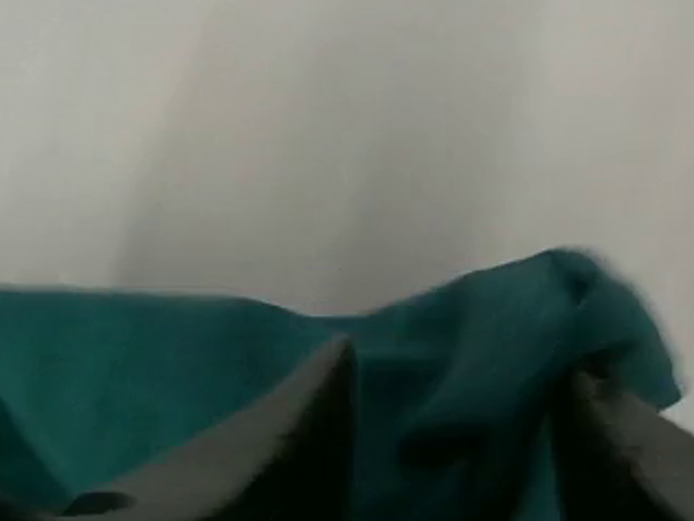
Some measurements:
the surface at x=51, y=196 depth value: 0.494 m
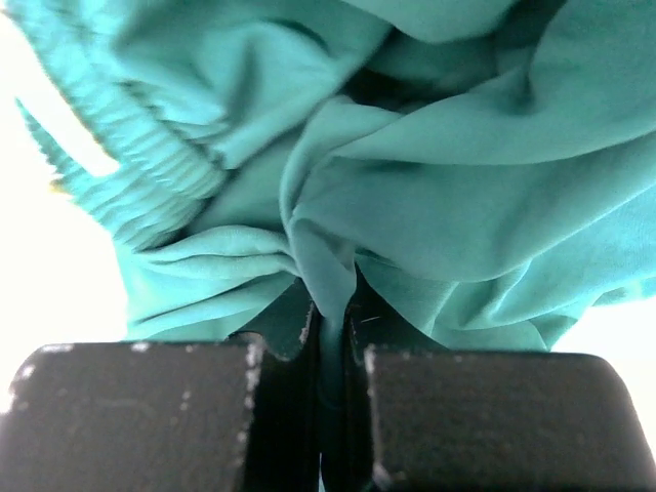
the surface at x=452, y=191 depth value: 0.121 m
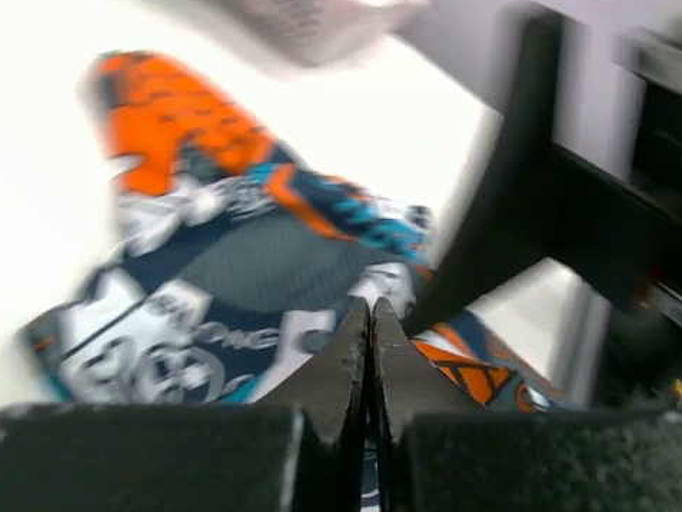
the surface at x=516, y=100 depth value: 0.161 m
